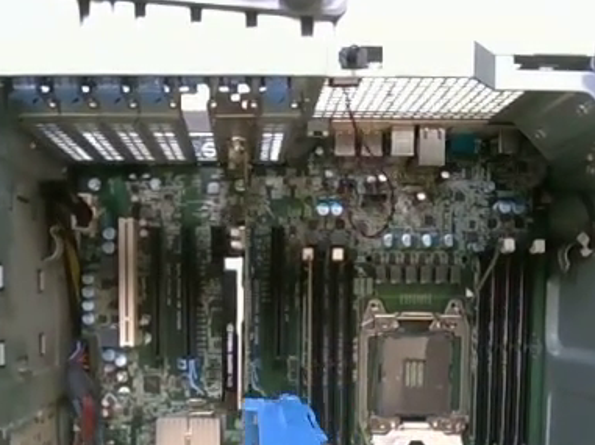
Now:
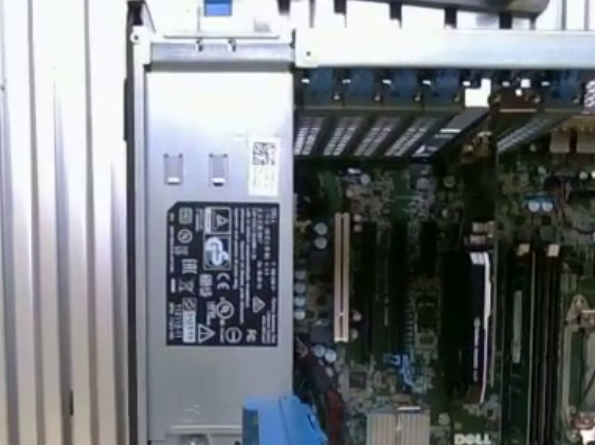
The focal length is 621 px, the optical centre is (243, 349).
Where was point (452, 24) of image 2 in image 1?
[251, 27]
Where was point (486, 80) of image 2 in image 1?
[202, 85]
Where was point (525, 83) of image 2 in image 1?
[243, 88]
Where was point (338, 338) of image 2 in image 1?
[124, 342]
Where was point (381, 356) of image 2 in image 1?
[175, 361]
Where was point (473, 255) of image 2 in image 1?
[228, 260]
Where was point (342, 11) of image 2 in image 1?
[140, 15]
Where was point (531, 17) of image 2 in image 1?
[333, 21]
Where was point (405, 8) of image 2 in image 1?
[202, 12]
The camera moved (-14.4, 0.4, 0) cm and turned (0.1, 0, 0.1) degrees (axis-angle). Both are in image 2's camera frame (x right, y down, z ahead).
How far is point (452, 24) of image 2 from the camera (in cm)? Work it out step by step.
Match in image 1: (251, 27)
Lens distortion: small
Corrected for the turn = (251, 27) rotated by (-0.1, 0, -0.1) degrees = (250, 28)
Disparity in x = 250 - 452 = -202 px
Pixels from centre = 250 - 243 = 7 px
Depth = (focal length * move right - pixels from centre * move ahead) / disparity = (621 * (-14.4) - 7 * 0) / (-202) = (-8942.4 - 0) / (-202) = -8942.4 / (-202) = 44.3 cm
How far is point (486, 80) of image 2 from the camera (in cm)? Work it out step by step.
Match in image 1: (202, 85)
Lens distortion: small
Corrected for the turn = (202, 85) rotated by (-0.1, 0, -0.1) degrees = (202, 86)
Disparity in x = 202 - 486 = -284 px
Pixels from centre = 202 - 243 = -41 px
Depth = (focal length * move right - pixels from centre * move ahead) / disparity = (621 * (-14.4) - (-41) * 0) / (-284) = (-8942.4 - 0) / (-284) = -8942.4 / (-284) = 31.5 cm
